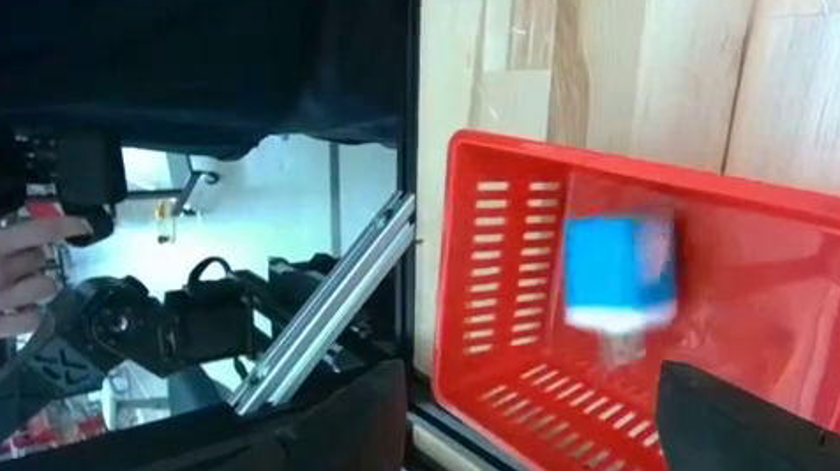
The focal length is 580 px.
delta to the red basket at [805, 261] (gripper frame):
Right by 90 millimeters, then up by 2 millimeters, then forward by 77 millimeters
